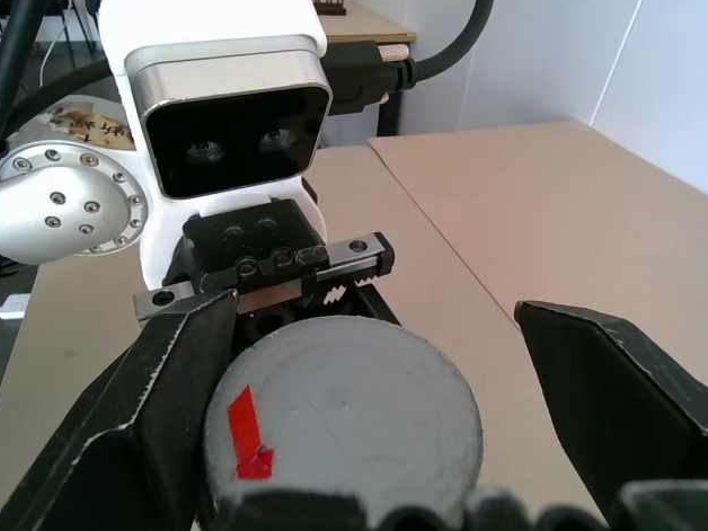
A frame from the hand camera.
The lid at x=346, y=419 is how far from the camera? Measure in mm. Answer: Roughly 71 mm.
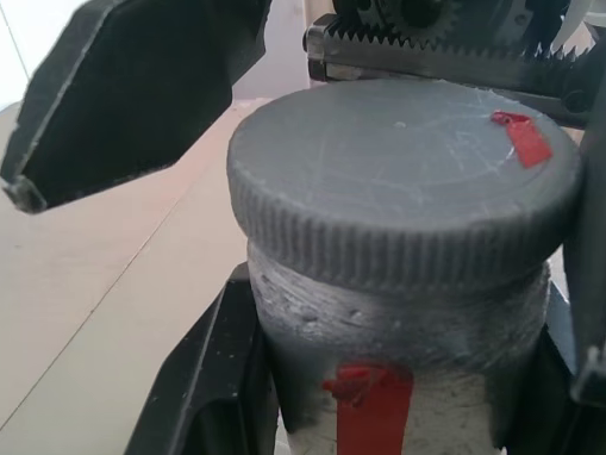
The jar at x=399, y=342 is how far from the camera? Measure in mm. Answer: Roughly 57 mm.
